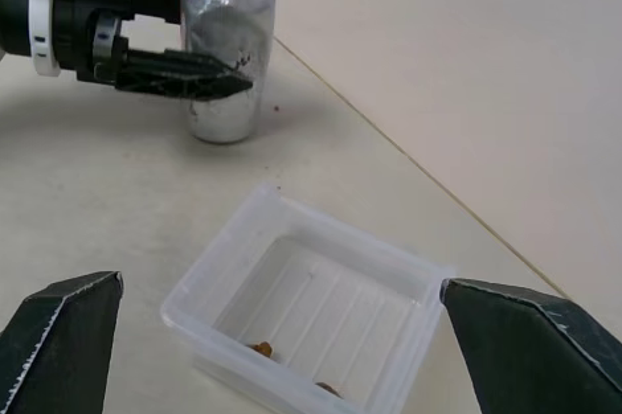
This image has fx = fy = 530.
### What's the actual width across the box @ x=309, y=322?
11.6 cm

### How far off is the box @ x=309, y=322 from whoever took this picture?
25.3 cm

